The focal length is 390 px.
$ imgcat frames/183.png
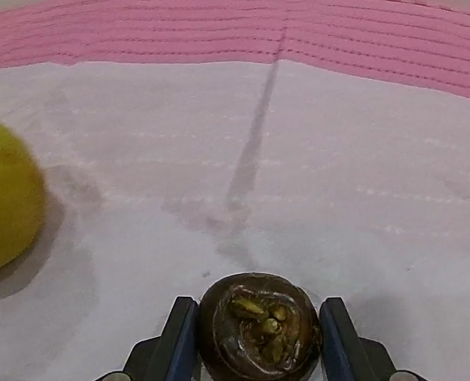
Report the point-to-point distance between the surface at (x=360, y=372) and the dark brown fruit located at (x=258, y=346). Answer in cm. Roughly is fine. About 3 centimeters.
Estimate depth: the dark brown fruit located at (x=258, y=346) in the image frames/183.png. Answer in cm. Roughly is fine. About 9 centimeters.
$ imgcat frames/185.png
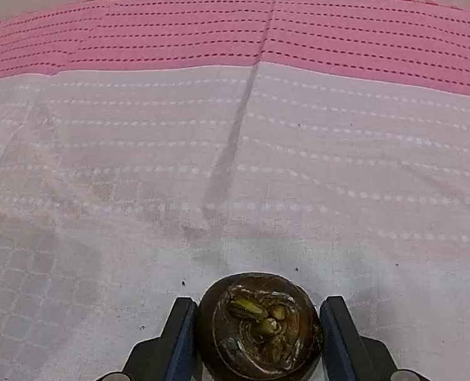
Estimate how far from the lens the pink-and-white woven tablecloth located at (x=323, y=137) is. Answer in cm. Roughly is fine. About 18 centimeters.
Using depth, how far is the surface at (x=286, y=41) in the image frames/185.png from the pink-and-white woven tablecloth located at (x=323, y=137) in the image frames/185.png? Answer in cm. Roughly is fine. About 10 centimeters.
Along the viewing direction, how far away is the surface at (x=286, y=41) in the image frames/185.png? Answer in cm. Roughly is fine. About 25 centimeters.
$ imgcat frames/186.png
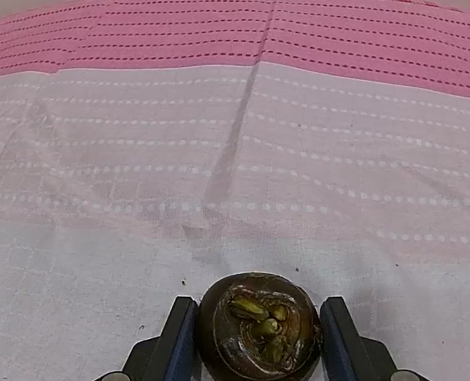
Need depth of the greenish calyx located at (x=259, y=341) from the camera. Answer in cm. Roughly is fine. About 9 centimeters.
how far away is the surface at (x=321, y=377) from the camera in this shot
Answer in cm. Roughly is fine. About 10 centimeters.
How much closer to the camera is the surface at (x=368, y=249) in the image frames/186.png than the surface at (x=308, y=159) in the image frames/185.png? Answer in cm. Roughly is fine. 3 centimeters.
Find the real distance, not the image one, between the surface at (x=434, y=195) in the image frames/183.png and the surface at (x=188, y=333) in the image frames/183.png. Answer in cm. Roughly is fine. About 12 centimeters.
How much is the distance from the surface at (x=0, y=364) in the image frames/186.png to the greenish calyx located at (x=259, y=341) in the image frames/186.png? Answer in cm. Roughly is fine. About 10 centimeters.
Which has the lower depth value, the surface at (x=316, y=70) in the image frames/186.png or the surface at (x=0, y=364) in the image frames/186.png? The surface at (x=0, y=364) in the image frames/186.png.
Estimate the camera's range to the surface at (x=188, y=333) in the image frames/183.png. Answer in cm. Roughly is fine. About 10 centimeters.
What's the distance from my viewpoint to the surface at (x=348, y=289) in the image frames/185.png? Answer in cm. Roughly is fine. About 13 centimeters.
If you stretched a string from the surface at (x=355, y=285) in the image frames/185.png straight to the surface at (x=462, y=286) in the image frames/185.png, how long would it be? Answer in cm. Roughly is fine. About 4 centimeters.
